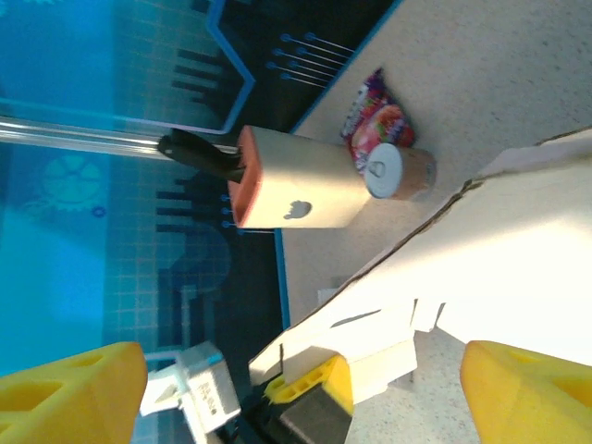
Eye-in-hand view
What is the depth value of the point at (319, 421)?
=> roughly 23.9 centimetres
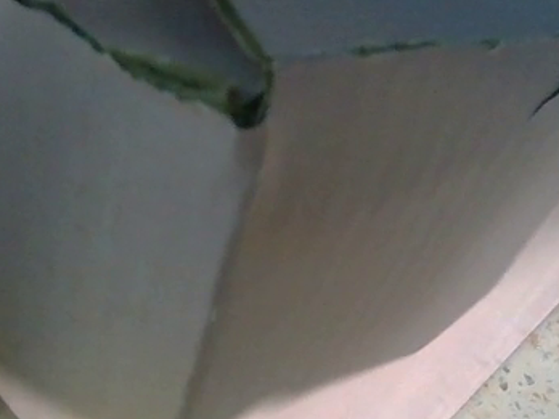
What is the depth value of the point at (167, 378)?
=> roughly 6.7 centimetres
